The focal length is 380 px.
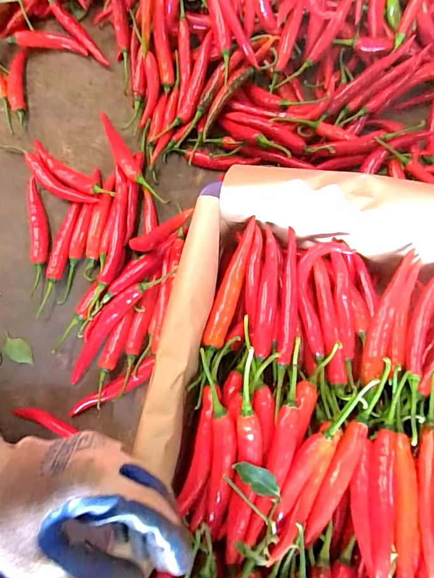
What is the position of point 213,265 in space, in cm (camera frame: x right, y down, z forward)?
(-0.3, -2.2, 34.4)

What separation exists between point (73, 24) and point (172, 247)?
0.397 meters

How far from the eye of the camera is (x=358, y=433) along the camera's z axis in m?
0.313

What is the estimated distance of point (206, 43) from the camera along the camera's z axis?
1.672ft

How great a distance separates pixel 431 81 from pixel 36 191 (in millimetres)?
535

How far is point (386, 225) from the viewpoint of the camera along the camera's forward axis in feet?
1.120

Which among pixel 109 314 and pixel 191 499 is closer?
pixel 191 499

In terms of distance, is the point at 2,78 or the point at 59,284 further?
the point at 2,78

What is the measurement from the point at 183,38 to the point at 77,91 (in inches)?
6.73

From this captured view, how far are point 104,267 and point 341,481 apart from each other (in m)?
0.322

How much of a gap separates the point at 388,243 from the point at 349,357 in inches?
4.54

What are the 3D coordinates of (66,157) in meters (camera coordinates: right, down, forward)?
(-0.209, -0.182, 0.516)

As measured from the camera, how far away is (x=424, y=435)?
0.316 meters

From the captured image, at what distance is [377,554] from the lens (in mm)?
285

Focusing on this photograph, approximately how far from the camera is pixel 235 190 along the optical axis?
33.6 cm

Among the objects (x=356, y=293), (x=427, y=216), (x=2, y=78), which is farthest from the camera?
(x=2, y=78)

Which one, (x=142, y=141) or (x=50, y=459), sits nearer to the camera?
(x=50, y=459)

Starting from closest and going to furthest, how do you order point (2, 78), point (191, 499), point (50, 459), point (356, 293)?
point (50, 459), point (191, 499), point (356, 293), point (2, 78)

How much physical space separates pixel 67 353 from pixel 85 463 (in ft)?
0.834

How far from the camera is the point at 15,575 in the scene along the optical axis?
0.613 ft

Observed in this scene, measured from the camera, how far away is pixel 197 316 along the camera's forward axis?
0.325 metres

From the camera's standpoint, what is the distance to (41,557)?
0.617 ft

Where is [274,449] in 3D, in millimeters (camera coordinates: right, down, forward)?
(46, 129, 302)
